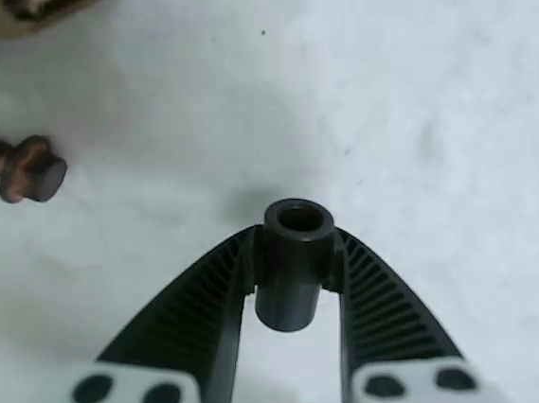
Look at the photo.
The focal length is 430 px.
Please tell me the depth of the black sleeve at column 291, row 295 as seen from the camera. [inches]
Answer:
4.8 in.
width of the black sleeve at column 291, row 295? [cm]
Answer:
Probably around 2.5 cm.
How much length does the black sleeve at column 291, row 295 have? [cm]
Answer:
Around 4.1 cm, longest side.
